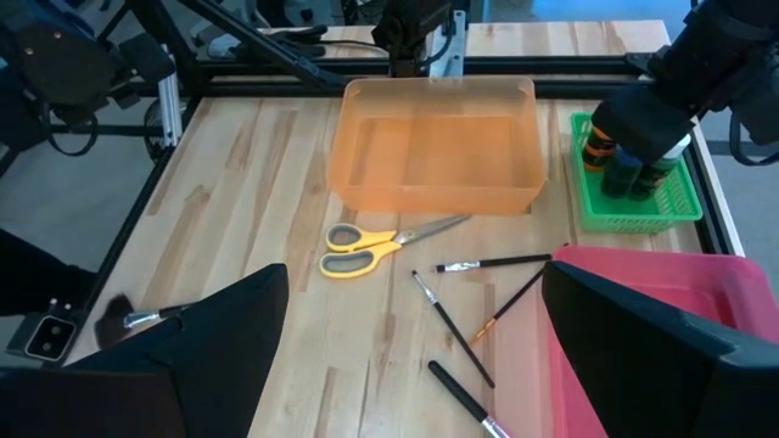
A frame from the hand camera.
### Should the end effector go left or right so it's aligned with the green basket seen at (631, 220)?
Right

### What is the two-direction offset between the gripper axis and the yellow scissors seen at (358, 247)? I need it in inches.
Left by 1.8 in and down by 6.1 in

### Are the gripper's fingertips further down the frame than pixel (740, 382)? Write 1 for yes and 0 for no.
0

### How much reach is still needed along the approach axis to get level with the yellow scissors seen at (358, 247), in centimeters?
35.0 cm

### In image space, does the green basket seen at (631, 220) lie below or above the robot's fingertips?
Above

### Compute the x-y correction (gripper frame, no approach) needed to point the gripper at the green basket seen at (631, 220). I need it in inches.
Right by 9.9 in and down by 3.9 in

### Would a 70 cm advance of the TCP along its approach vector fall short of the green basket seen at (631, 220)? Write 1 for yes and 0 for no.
0

